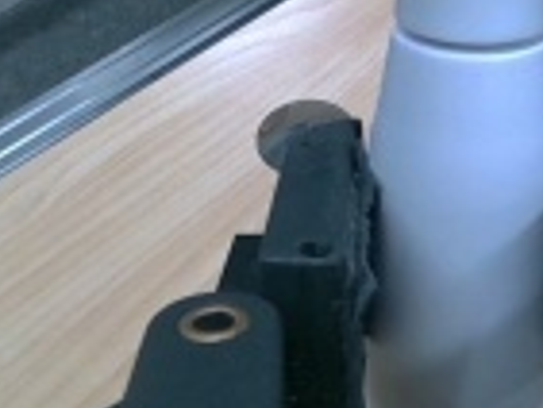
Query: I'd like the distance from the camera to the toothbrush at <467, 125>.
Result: 8.3 cm.
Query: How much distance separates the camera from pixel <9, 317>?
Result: 36.7 cm.
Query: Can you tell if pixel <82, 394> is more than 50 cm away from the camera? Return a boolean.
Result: False
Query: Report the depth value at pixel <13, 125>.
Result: 126.1 cm.
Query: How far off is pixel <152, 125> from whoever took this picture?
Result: 42.3 cm.
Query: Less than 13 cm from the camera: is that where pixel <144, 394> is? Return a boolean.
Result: True
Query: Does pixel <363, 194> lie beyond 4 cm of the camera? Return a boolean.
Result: True
